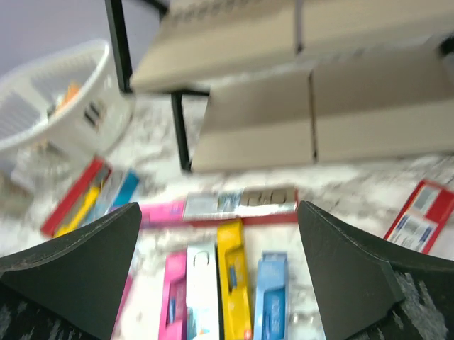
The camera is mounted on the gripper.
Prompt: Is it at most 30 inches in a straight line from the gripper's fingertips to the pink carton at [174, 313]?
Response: Yes

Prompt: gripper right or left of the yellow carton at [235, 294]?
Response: left

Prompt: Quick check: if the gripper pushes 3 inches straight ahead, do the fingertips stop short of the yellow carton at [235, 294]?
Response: No

